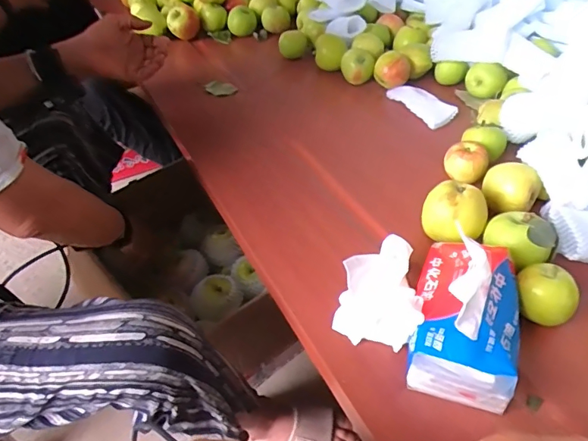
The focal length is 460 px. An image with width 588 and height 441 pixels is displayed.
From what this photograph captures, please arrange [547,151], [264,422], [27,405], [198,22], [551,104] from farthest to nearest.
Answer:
[198,22]
[264,422]
[551,104]
[547,151]
[27,405]

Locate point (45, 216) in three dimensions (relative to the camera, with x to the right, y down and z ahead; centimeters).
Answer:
(-27.3, -0.5, 51.5)

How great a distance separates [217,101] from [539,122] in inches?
20.53

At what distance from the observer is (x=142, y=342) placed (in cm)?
41.5

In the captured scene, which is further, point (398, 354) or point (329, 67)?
point (329, 67)

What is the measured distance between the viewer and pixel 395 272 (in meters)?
0.470

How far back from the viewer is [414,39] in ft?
2.908

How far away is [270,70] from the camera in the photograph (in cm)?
93.1

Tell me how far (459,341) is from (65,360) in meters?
0.347

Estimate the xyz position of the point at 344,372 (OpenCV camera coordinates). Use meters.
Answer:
(0.051, 0.152, 0.459)

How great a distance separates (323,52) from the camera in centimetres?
86.9

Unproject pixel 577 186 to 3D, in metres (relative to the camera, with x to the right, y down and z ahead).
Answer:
(0.330, -0.040, 0.527)

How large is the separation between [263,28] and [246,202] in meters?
0.559

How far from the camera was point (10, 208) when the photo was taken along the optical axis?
1.569 feet

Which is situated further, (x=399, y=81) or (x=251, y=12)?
(x=251, y=12)

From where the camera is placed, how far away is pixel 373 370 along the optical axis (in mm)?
452

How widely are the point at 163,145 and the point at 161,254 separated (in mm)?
283

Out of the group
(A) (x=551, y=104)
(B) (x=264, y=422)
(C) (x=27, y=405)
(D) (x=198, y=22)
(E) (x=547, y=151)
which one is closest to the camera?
(C) (x=27, y=405)

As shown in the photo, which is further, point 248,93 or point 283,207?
point 248,93

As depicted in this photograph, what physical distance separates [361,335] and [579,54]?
598mm

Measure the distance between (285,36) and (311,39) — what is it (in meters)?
0.053

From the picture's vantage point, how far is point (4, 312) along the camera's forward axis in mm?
482

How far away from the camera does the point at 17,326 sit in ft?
1.479
